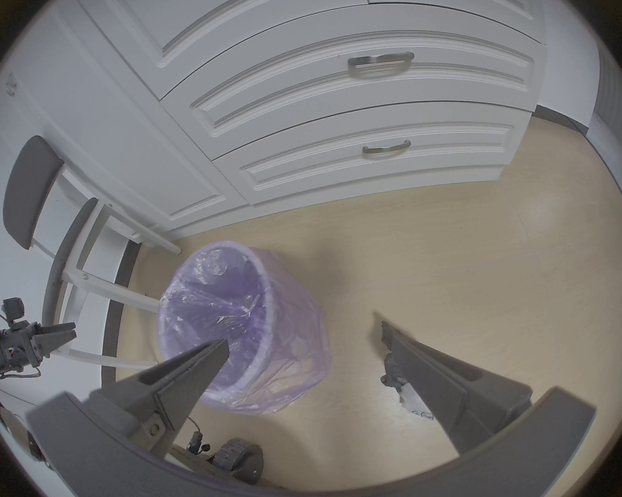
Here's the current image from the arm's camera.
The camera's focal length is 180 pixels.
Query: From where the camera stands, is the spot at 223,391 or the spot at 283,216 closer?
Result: The spot at 223,391.
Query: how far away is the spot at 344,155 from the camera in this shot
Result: 37.6 centimetres.
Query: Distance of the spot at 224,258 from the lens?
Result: 25.3 centimetres.
